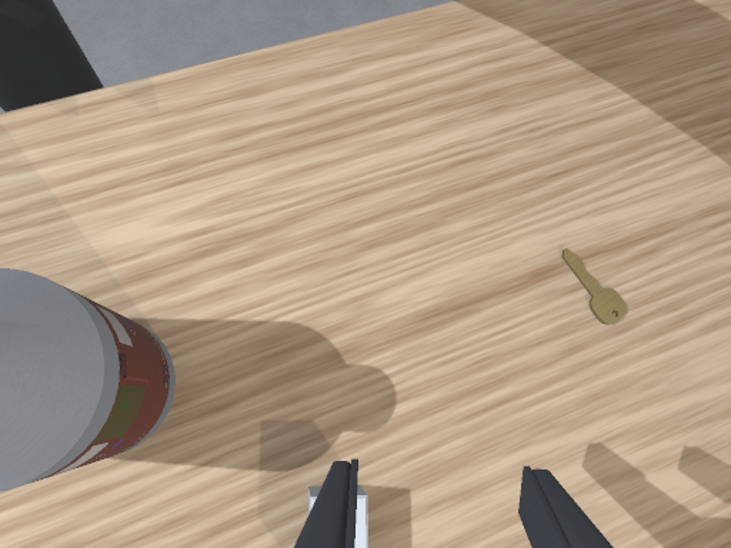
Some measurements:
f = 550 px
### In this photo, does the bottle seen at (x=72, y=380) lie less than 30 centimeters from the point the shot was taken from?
yes

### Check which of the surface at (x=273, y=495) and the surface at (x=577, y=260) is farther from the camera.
the surface at (x=577, y=260)

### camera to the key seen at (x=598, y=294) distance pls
32.3 centimeters

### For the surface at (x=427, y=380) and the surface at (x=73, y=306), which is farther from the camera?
the surface at (x=427, y=380)

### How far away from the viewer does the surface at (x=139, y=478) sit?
27.3 centimeters

